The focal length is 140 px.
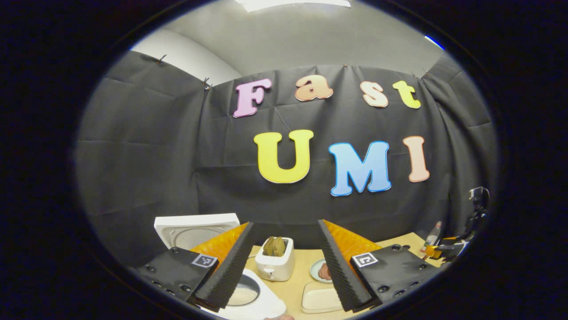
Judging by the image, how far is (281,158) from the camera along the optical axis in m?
0.848

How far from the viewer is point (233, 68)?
6.562 feet

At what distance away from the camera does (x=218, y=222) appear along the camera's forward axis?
0.319 metres

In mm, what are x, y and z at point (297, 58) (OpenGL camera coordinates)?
(210, 1981, -1769)

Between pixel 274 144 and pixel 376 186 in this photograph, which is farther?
pixel 274 144

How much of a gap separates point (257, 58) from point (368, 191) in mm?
2654

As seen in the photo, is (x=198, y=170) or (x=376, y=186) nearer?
(x=376, y=186)

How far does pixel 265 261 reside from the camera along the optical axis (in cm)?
42.6

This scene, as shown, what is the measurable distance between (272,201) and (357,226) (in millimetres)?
541

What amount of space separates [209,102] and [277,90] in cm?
63.3

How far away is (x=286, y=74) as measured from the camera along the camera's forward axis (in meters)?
0.905

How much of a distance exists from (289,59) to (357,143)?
7.214ft

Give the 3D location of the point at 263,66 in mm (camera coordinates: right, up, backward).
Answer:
(-399, 2000, -2027)

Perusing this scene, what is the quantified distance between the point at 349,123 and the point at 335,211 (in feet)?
1.899

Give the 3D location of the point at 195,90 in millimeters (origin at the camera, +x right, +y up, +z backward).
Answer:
(-815, 737, -943)

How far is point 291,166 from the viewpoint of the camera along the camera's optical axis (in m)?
0.831

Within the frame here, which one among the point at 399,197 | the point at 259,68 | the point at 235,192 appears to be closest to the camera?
the point at 399,197

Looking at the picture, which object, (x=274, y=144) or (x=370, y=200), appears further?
(x=274, y=144)

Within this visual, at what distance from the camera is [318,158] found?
778 millimetres

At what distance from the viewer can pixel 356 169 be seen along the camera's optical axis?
0.701 metres

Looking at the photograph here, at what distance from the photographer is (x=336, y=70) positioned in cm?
79.5

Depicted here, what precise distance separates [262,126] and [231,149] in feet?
0.905

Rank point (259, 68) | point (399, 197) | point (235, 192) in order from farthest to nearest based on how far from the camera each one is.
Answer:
point (259, 68), point (235, 192), point (399, 197)
